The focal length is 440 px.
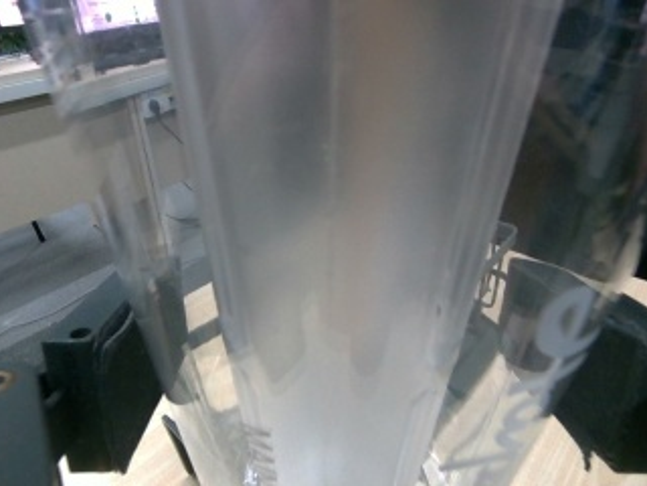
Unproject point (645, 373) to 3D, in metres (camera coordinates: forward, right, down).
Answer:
(0.067, 0.048, 0.019)

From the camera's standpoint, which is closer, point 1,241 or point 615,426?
point 615,426

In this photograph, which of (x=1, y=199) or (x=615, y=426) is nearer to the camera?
(x=615, y=426)

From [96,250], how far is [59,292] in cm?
28.3

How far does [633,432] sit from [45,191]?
1.57 m

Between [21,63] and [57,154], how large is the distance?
0.30 m

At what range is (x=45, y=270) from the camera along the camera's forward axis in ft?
5.49

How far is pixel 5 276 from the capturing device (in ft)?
5.41

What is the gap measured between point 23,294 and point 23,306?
84mm

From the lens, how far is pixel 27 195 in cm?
129.1

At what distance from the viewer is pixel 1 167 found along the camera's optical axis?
1.21 metres

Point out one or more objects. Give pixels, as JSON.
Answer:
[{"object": "clear cup", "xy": [354, 244]}]

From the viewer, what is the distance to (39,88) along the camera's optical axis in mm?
1187

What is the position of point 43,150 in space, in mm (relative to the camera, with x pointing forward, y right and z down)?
(1280, -847, -278)

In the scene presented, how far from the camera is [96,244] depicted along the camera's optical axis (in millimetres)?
1827

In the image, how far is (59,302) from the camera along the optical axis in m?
1.49

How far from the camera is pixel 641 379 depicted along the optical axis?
0.07 m
